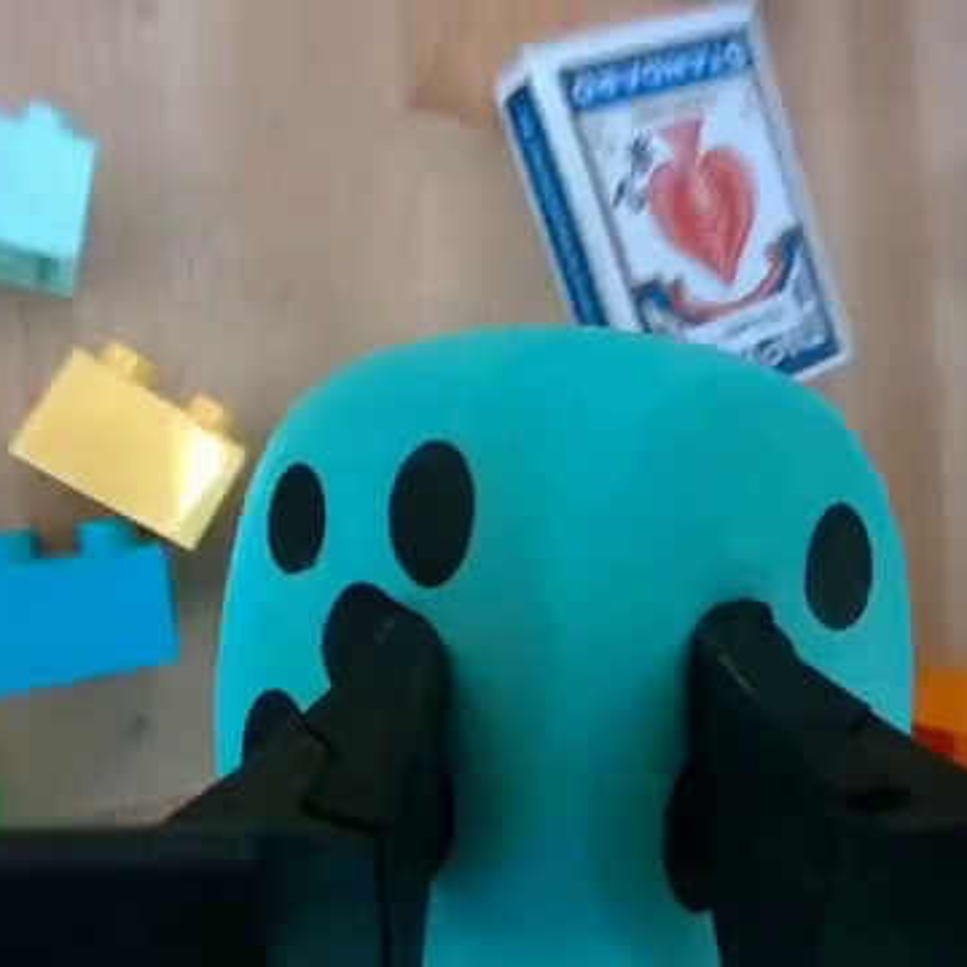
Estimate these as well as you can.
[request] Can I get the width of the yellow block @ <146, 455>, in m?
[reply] 0.019 m
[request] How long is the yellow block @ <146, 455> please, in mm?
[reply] 31 mm
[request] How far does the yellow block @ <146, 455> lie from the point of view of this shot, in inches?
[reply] 5.5 in
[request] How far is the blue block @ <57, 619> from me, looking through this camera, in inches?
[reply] 5.3 in
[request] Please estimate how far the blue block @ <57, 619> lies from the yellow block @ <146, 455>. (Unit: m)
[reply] 0.029 m
